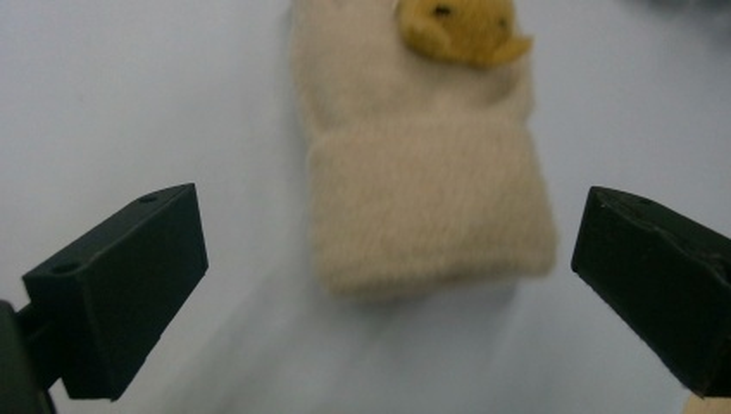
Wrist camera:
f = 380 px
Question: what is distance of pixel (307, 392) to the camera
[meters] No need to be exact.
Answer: 0.13 meters

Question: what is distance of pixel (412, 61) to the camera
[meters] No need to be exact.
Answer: 0.15 meters

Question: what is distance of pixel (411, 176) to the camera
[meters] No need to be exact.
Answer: 0.12 meters

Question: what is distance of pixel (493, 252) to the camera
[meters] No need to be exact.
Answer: 0.12 meters

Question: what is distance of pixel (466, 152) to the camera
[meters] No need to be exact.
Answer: 0.13 meters

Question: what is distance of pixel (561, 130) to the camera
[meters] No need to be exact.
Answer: 0.18 meters

